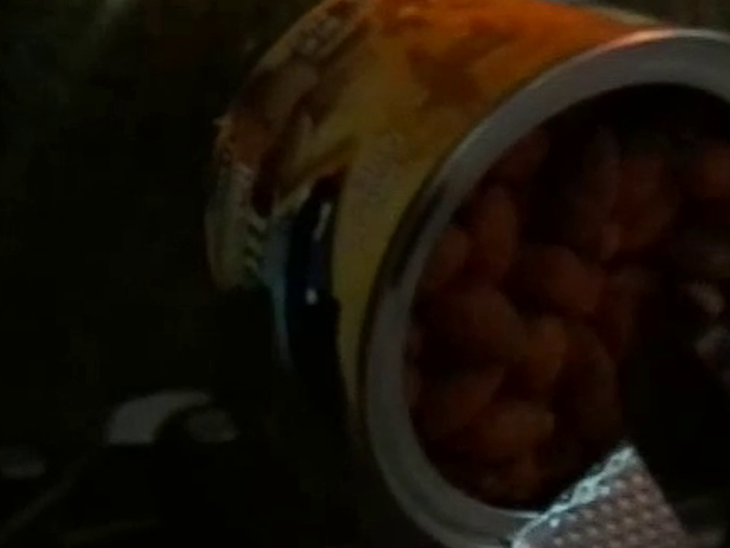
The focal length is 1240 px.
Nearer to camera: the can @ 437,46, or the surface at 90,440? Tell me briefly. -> The can @ 437,46 is nearer the lens.
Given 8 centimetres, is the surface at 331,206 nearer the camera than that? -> No
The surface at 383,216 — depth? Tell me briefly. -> It's about 16.9 centimetres away.
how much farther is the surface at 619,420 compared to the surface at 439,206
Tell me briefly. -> The gap is 4.2 centimetres.
